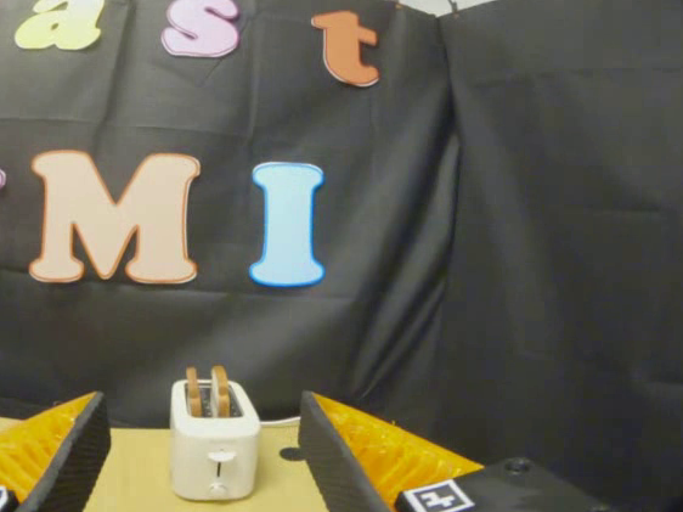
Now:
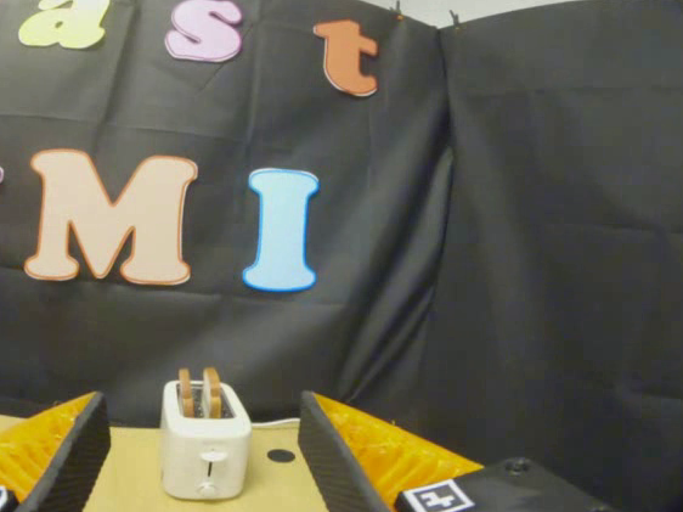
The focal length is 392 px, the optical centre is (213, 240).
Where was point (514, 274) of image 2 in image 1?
[526, 262]
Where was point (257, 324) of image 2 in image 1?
[266, 320]
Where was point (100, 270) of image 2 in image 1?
[105, 271]
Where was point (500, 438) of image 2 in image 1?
[519, 430]
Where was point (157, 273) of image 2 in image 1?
[163, 271]
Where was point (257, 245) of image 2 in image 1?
[263, 240]
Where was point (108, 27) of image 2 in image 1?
[104, 27]
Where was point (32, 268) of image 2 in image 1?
[37, 270]
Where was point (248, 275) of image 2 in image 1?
[255, 271]
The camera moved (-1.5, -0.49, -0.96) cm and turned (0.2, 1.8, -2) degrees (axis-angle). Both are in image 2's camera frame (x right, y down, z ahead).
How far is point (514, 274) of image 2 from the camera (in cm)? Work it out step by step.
Match in image 1: (526, 262)
Lens distortion: too large to triangulate
Depth ≈ 68.6 cm
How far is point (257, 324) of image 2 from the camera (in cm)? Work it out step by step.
Match in image 1: (266, 320)
Lens distortion: too large to triangulate
Depth ≈ 84.0 cm
